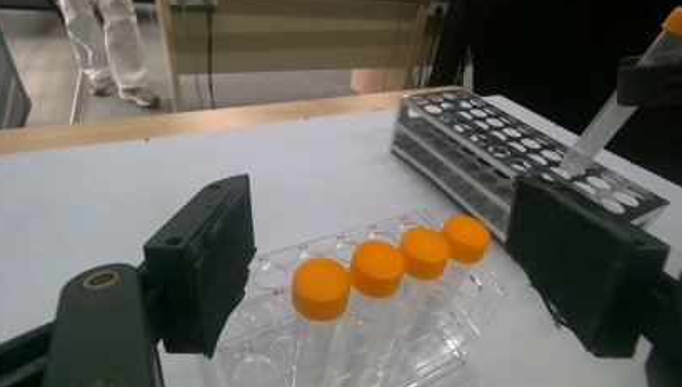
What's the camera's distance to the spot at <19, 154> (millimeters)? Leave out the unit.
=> 359
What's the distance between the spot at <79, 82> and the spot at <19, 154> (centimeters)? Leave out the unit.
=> 232.0
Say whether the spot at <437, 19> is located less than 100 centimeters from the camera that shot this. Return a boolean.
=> false
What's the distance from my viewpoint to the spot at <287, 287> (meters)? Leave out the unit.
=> 0.187
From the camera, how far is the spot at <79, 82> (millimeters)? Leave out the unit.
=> 2193
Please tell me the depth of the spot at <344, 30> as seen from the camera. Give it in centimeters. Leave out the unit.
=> 167.0
